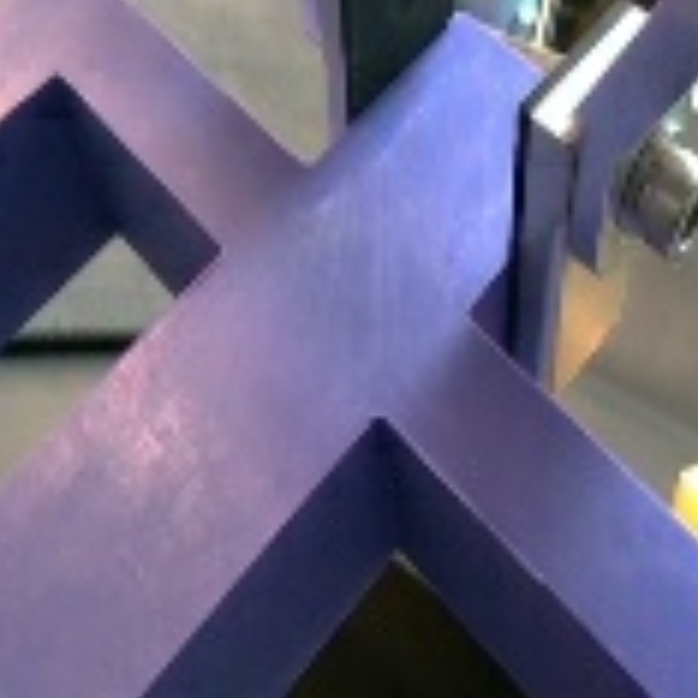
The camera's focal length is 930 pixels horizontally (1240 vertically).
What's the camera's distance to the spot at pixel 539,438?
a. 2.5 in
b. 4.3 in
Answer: b
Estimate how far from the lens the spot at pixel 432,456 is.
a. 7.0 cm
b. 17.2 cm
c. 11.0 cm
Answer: c
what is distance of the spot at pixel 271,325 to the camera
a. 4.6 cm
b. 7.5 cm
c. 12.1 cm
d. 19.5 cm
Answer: c
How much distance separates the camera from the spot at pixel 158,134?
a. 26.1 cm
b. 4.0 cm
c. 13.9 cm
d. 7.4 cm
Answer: c
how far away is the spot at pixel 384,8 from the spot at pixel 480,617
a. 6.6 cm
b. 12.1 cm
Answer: a
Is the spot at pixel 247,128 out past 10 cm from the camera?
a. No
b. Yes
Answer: b
